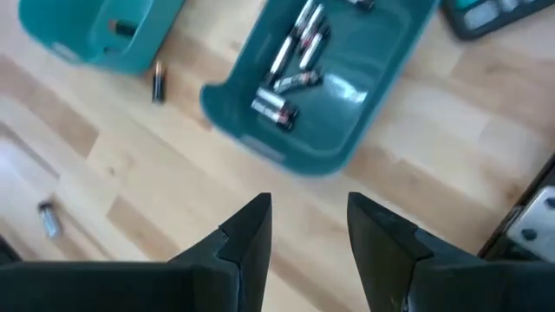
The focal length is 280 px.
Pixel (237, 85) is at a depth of 11 in.
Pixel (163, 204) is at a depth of 14 in.
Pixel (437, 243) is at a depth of 3 in.
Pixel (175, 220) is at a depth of 13 in.
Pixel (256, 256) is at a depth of 3 in.
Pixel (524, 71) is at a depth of 10 in.
